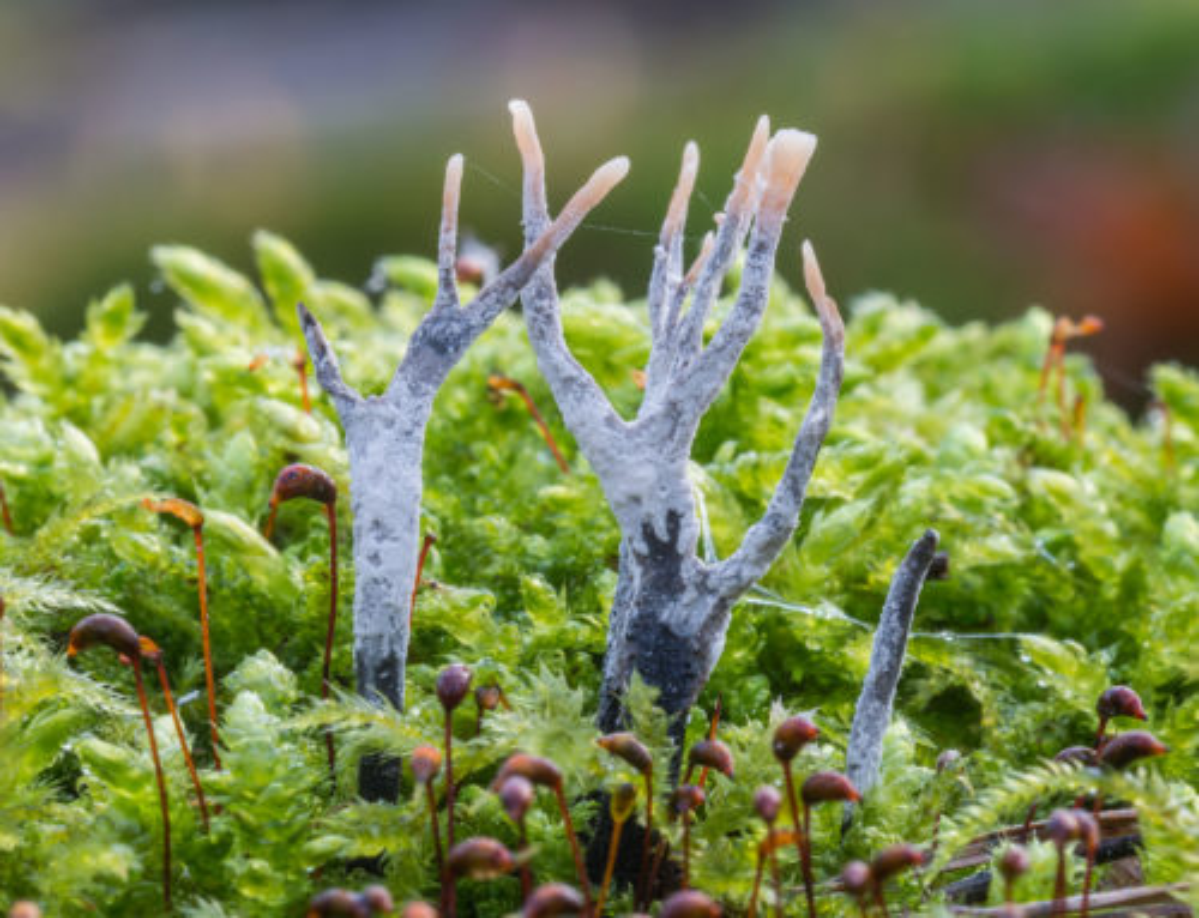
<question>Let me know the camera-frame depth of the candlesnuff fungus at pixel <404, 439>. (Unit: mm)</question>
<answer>85 mm</answer>
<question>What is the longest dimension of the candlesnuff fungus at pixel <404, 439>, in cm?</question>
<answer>3.0 cm</answer>
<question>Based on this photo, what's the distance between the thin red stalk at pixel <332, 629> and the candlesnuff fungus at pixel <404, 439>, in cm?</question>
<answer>1.4 cm</answer>
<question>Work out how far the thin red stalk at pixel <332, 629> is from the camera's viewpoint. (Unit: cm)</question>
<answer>9.4 cm</answer>
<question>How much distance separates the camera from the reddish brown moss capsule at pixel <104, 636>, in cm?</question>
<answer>8.3 cm</answer>
